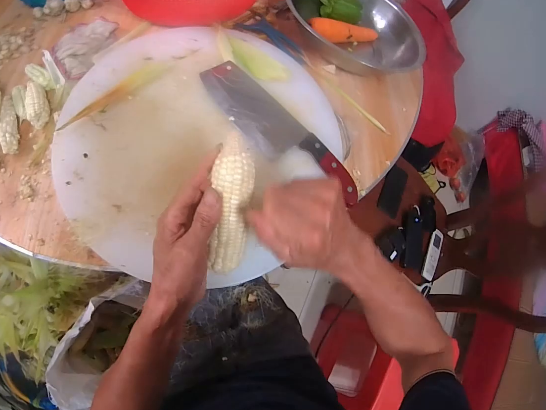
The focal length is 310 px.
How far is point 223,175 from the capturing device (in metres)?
0.272

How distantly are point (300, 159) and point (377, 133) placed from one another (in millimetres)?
185

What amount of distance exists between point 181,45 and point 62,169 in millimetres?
278

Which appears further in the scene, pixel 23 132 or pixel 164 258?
pixel 23 132

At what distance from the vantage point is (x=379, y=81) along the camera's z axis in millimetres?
540

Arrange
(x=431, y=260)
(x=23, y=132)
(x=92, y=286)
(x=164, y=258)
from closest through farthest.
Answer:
(x=164, y=258) → (x=23, y=132) → (x=92, y=286) → (x=431, y=260)

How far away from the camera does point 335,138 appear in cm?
43.8

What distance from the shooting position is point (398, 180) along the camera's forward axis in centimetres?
87.9

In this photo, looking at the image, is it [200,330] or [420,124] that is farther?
[420,124]

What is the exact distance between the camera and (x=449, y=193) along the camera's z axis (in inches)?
55.67

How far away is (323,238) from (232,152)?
0.361 ft

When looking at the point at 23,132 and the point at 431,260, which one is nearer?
the point at 23,132

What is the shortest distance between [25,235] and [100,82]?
0.261 m

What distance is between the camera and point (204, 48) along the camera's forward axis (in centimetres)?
43.9

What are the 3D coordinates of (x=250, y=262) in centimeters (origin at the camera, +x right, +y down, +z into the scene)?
(-2.5, 6.8, 35.5)

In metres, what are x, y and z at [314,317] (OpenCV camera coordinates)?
(0.176, 0.425, 1.108)

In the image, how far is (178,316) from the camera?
280mm

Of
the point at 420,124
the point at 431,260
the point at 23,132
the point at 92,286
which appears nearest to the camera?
the point at 23,132

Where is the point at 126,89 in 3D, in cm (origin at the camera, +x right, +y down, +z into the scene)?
(-21.0, -17.1, 38.7)

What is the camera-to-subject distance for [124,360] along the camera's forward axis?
27.5 cm

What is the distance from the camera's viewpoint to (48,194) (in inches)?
13.73

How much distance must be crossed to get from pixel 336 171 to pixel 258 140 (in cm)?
11.5

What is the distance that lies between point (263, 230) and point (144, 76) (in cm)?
31.1
